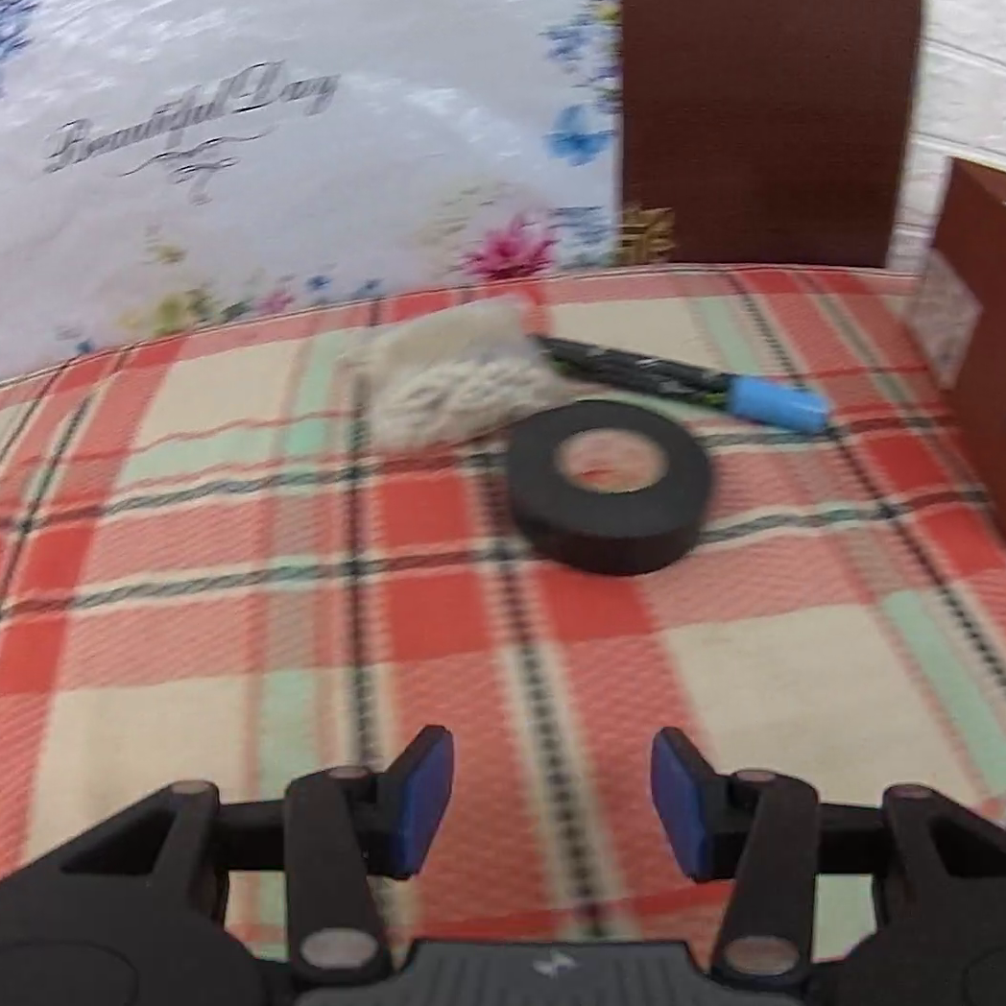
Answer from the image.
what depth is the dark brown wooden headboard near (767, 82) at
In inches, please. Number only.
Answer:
13.0
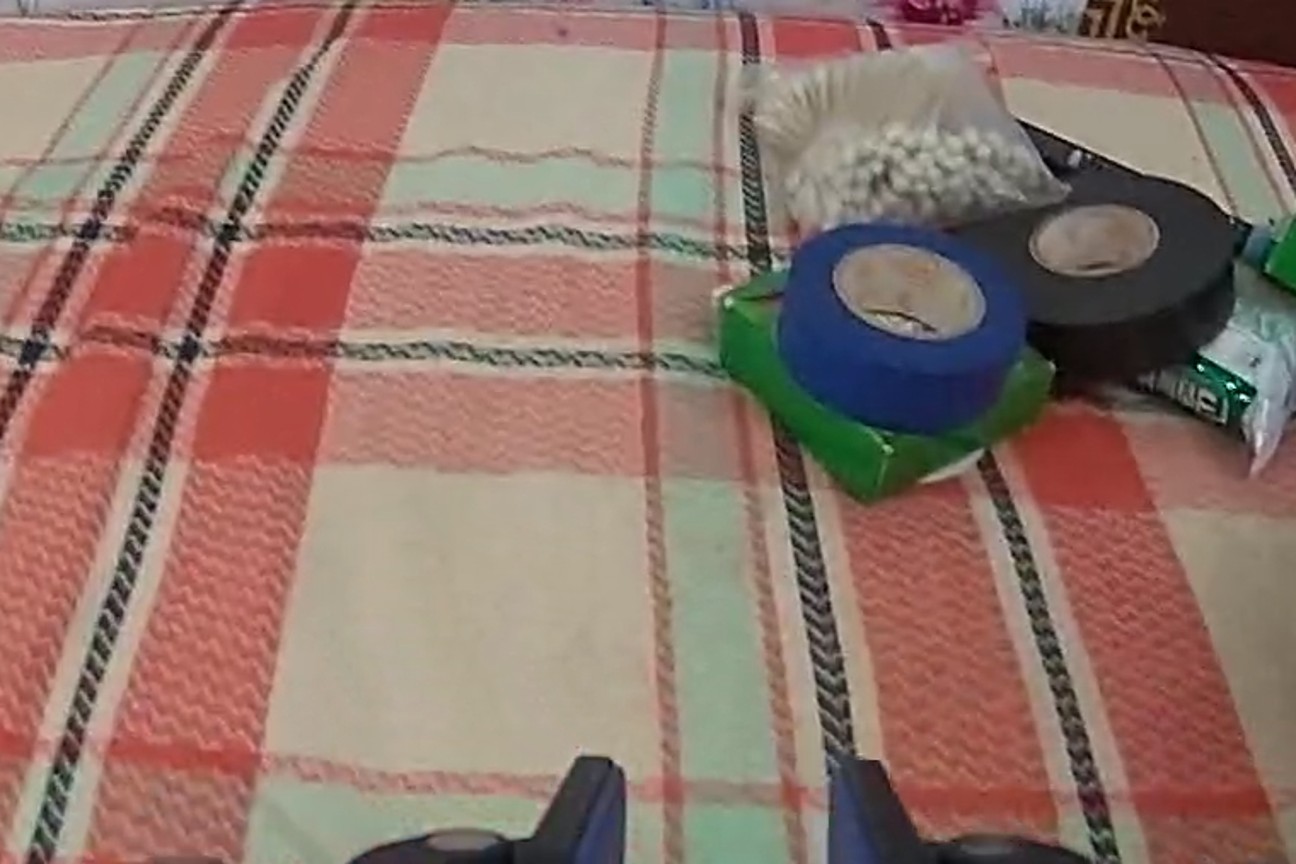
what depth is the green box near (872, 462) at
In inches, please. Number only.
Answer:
11.1
